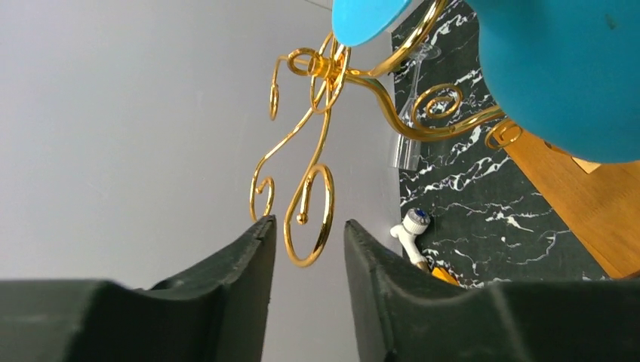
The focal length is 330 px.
<question>Guess how far pixel 133,240 is from the lens. (in millimeters)</question>
<answer>The camera is 427 millimeters from pixel 133,240.</answer>
<question>Which one is deeper in the image, pixel 227,145 or pixel 570,177?</question>
<answer>Looks like pixel 227,145.</answer>
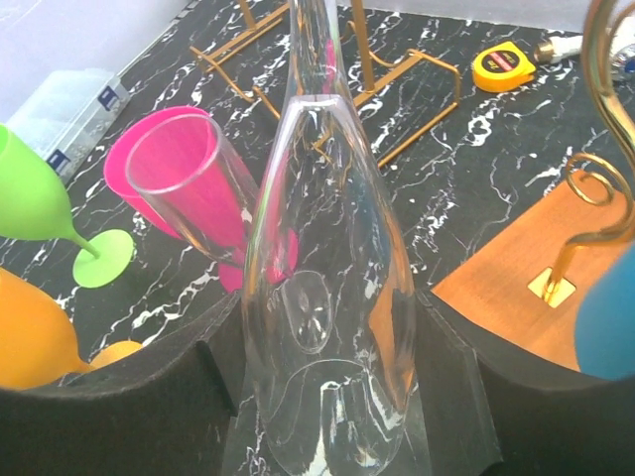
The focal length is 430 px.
<question>Guess how far pixel 307,431 is from the lens. (in millimeters)</question>
<answer>The camera is 131 millimeters from pixel 307,431.</answer>
<question>Which one is deeper in the image, pixel 307,167 or pixel 237,41?</question>
<answer>Looks like pixel 237,41.</answer>
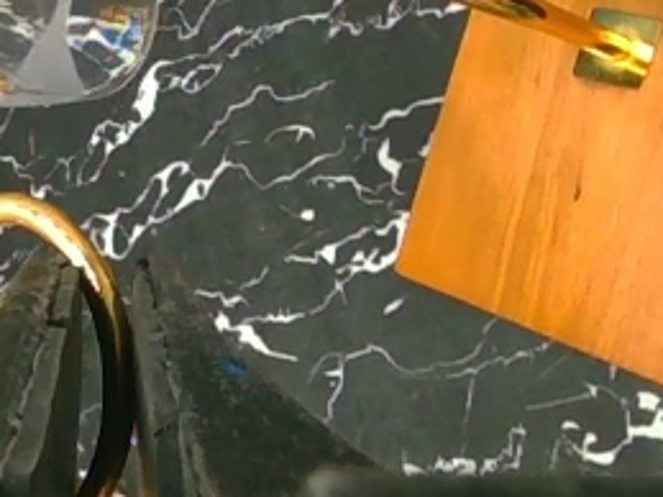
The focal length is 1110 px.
<question>Guess how far pixel 341,421 is from the lens. (in millimeters)</question>
<answer>The camera is 499 millimeters from pixel 341,421.</answer>
